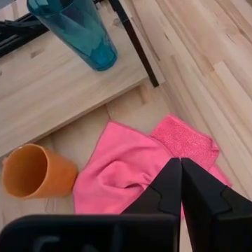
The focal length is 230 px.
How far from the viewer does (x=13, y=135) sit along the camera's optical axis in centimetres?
49.2

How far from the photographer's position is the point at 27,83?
0.53 metres

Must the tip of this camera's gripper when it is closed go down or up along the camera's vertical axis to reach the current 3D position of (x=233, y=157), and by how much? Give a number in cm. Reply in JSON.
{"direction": "down", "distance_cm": 3.4}

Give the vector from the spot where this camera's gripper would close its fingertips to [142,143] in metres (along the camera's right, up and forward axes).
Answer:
(0.003, -0.012, 0.305)

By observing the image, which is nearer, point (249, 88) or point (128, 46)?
point (249, 88)

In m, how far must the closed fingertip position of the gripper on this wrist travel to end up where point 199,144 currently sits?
0.30

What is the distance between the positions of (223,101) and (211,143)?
88 millimetres

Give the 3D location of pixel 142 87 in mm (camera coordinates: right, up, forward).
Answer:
(36, 80, 475)

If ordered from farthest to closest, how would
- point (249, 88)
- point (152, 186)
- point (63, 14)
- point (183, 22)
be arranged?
point (183, 22) → point (249, 88) → point (63, 14) → point (152, 186)

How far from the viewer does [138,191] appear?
39.2 centimetres

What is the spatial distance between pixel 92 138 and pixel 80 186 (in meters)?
0.10

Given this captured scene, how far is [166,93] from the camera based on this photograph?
451mm

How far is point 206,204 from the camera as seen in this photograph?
0.205 feet

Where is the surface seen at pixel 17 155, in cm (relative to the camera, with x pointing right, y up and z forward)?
(-17.9, -5.0, 41.0)

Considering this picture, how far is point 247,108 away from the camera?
1.256 ft

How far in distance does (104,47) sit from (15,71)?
0.26m

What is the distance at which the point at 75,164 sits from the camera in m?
0.47

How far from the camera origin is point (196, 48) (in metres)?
0.46

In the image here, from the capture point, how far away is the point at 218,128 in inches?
15.35

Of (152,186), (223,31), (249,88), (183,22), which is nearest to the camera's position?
(152,186)

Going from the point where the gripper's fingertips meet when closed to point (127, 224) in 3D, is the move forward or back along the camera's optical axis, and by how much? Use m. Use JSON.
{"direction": "back", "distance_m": 0.071}

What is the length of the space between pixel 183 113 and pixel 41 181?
0.30 metres

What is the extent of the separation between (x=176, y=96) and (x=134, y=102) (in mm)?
87

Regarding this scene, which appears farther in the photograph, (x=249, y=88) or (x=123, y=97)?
(x=123, y=97)

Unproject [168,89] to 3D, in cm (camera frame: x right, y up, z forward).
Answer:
(8.8, 7.5, 45.3)

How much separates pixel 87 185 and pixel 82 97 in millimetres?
169
